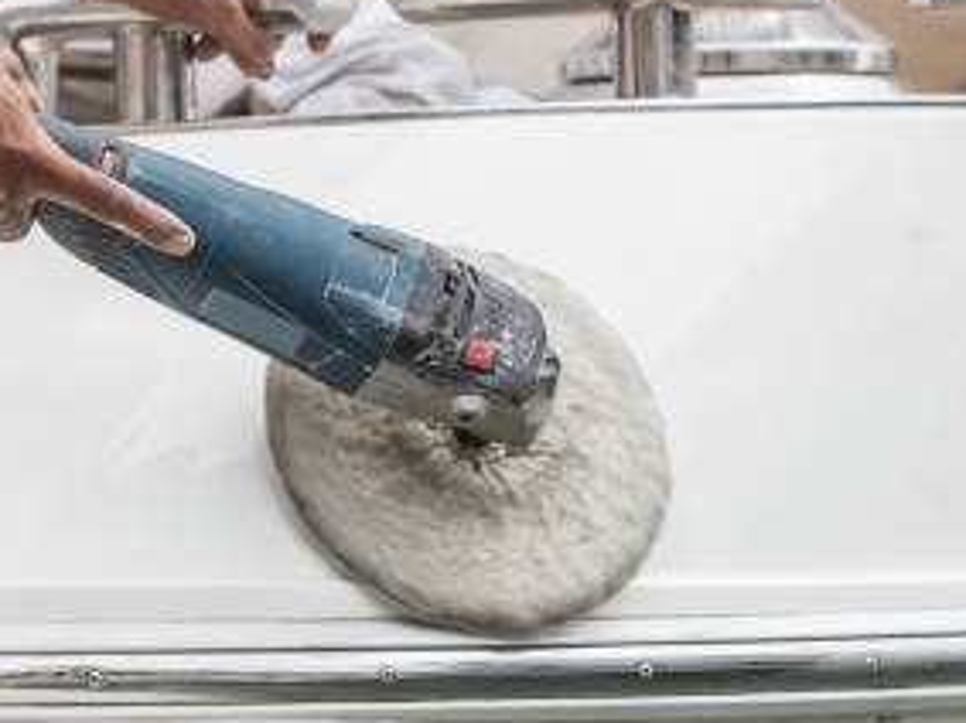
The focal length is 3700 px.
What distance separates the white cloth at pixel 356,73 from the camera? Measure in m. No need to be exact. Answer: 2.4 m
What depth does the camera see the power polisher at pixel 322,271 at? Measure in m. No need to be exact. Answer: 1.8 m
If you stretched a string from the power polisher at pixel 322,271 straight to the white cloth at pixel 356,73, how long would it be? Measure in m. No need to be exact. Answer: 0.7 m
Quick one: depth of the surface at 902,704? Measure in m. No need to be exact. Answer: 1.8 m
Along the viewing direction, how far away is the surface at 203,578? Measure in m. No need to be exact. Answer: 1.8 m
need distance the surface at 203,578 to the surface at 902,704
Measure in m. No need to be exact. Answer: 0.3 m
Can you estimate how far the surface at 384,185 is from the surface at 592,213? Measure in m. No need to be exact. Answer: 0.1 m
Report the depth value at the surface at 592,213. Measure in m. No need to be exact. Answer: 2.0 m
